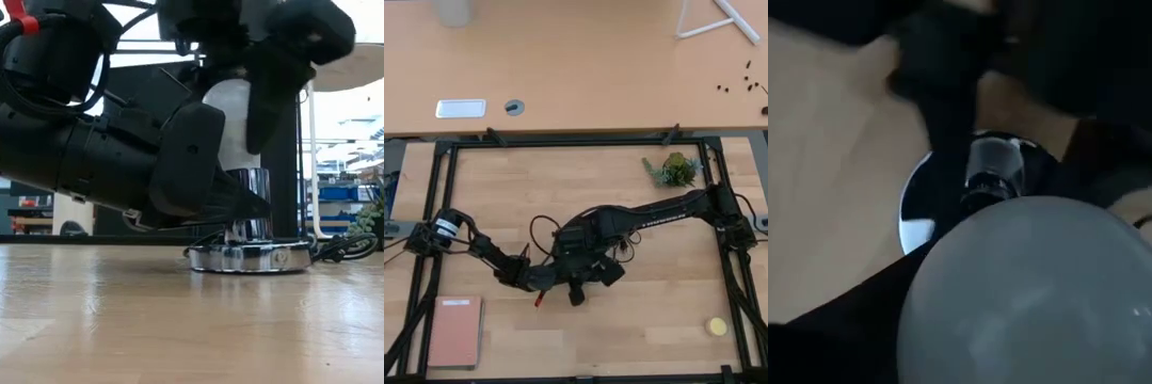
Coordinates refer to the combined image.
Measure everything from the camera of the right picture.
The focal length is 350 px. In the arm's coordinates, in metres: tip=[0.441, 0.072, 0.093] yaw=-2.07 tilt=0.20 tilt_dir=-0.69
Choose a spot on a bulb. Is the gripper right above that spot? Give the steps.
Bulb: at (1048, 293)
Spot straight below the gripper: (1028, 252)
Error right in the picture ~ -0.003 m
Error up in the picture ~ 0.008 m (measured in the arm's xy plane; from this camera angle, the point appears below the landing spot)
Picture right, in the arm's axes = (cos(yaw), sin(yaw)) = (cos(-2.07), sin(-2.07)) = (-0.479, -0.878)
Picture up, in the arm's axes = (-sin(yaw), cos(yaw)) = (0.878, -0.479)
Move = error right * picture right + error up * picture up = -0.003 * (-0.479, -0.878) + 0.008 * (0.878, -0.479) = (0.008, -0.001) m
Target = tip + move = (0.441, 0.072) + (0.008, -0.001) = (0.449, 0.071) m
Length of the move = sqrt(0.008**2 + (-0.001)**2) = 0.008 m
Lined up (within 0.02 m)? 0.008 < 0.02, so yes
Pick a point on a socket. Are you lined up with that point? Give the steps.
Socket: at (990, 187)
Spot straight below the gripper: (1028, 252)
Error right in the picture ~ -0.011 m
Error up in the picture ~ 0.011 m
Picture right, in the arm's axes = (cos(yaw), sin(yaw)) = (cos(-2.07), sin(-2.07)) = (-0.479, -0.878)
Picture up, in the arm's axes = (-sin(yaw), cos(yaw)) = (0.878, -0.479)
Move = error right * picture right + error up * picture up = -0.011 * (-0.479, -0.878) + 0.011 * (0.878, -0.479) = (0.015, 0.004) m
Target = tip + move = (0.441, 0.072) + (0.015, 0.004) = (0.456, 0.076) m
Length of the move = sqrt(0.015**2 + 0.004**2) = 0.016 m
Lined up (within 0.02 m)? 0.016 < 0.02, so yes
